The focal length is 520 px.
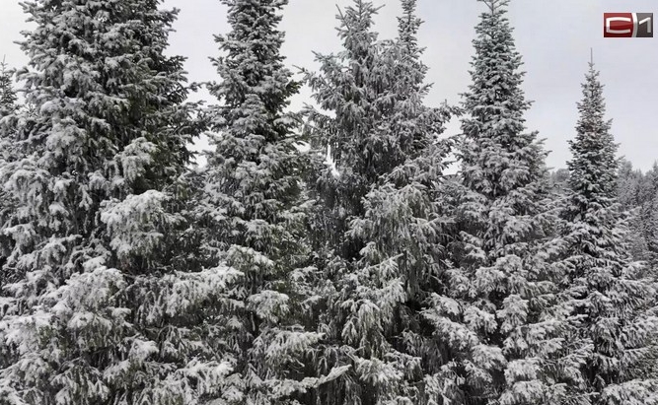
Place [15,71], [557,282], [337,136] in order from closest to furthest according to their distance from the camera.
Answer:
1. [15,71]
2. [337,136]
3. [557,282]

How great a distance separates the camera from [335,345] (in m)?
14.3

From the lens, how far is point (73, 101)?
32.8 ft

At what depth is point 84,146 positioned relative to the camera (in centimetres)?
1020

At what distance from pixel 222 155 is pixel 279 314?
13.8ft

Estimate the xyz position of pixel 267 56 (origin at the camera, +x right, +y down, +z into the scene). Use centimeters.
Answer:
(-162, -386, 1362)

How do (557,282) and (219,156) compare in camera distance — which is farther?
(557,282)

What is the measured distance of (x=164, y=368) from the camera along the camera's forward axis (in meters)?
10.5

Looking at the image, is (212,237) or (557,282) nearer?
(212,237)

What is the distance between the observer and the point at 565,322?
16354mm

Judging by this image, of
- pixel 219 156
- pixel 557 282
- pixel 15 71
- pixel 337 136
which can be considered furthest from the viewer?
pixel 557 282

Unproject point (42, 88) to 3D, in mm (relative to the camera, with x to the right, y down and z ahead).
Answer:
(-5456, -2182, 9746)

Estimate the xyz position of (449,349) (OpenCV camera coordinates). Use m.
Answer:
(3.78, 4.62, 16.28)

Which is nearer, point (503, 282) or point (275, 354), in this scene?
point (275, 354)

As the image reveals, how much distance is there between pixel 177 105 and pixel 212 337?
6.08 meters

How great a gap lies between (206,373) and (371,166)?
27.4ft

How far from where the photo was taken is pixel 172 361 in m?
11.3

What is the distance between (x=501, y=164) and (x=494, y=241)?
2518 mm

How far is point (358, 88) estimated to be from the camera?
1551 centimetres

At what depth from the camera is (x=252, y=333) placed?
1286cm

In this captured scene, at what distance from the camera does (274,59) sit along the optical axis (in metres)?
13.7

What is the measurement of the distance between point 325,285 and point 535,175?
322 inches

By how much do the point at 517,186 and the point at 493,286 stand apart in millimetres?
3547
